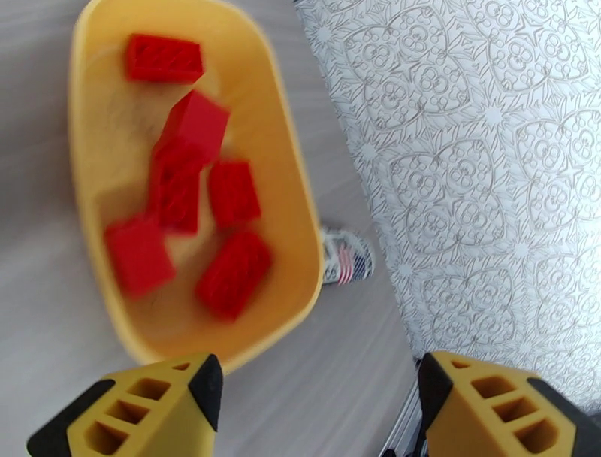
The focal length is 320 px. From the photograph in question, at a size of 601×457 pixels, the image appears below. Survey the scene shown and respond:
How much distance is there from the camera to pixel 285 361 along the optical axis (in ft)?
0.914

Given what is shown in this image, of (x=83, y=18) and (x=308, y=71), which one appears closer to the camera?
(x=83, y=18)

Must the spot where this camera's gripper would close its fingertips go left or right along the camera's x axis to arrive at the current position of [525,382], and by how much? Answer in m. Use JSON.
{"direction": "right", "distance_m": 0.054}

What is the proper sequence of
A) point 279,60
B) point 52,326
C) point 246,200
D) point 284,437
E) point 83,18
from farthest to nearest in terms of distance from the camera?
point 279,60 > point 284,437 > point 246,200 > point 52,326 > point 83,18

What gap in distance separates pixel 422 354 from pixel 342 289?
1.074 feet

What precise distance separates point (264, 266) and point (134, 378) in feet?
0.572

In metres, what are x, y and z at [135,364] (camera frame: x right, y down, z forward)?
(-0.112, 0.091, 0.164)

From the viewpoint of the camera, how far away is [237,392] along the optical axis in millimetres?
227

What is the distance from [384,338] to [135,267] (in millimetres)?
389

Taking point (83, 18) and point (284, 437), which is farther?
point (284, 437)

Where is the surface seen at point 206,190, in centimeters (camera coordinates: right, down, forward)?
(-7.6, -2.4, 22.6)

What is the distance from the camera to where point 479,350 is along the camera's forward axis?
50.1 cm

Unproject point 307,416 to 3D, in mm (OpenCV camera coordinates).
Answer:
(-2, 204, 286)

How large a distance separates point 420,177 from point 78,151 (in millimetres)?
442

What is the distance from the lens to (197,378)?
0.242 ft

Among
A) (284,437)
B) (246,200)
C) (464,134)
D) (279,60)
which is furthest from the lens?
(464,134)

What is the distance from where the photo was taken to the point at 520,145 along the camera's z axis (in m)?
0.363

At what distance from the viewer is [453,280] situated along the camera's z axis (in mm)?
486

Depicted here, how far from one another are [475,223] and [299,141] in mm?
293

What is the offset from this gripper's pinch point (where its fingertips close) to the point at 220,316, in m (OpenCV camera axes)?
(-0.063, 0.016, 0.113)

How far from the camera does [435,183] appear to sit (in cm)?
44.7

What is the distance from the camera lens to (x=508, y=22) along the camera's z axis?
0.980 ft

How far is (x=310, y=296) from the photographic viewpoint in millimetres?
220

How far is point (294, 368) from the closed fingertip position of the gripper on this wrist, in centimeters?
21.6

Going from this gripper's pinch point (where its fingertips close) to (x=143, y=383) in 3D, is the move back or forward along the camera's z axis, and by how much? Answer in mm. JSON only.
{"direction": "back", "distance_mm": 22}

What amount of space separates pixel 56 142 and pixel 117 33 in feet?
0.289

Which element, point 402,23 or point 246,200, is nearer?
point 246,200
